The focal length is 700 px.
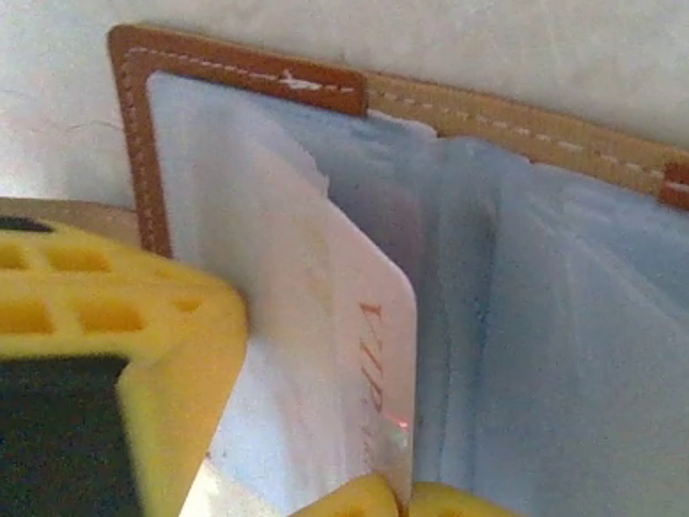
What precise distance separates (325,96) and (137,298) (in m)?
0.044

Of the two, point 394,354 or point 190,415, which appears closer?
point 394,354

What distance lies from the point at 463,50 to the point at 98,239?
7.6 centimetres

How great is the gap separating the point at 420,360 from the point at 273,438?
0.052 meters

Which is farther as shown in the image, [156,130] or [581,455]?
[156,130]

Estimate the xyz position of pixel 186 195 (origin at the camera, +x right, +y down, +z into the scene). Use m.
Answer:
(-0.030, -0.012, 0.135)

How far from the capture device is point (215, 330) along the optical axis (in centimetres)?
11.7

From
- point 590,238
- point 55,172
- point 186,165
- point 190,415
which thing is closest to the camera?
point 590,238

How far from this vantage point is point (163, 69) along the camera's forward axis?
0.412ft

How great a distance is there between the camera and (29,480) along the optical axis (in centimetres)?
9.2

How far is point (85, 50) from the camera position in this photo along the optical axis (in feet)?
0.470

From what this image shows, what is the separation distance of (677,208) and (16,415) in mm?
82

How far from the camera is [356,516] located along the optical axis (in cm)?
8.0

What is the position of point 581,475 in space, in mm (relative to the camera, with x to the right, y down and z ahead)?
(34, 31, 97)

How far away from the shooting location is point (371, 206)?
103 mm

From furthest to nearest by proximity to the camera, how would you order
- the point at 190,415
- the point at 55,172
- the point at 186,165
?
1. the point at 55,172
2. the point at 186,165
3. the point at 190,415

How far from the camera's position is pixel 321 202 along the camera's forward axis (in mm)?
103

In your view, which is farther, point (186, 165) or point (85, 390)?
point (186, 165)

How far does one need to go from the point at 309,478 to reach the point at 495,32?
0.094m

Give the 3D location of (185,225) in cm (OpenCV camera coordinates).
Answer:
(-3.1, -0.6, 14.0)

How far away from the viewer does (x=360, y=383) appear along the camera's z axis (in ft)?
0.333

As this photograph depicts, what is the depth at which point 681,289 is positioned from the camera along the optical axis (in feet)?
0.255

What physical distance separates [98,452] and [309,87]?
6.0 cm
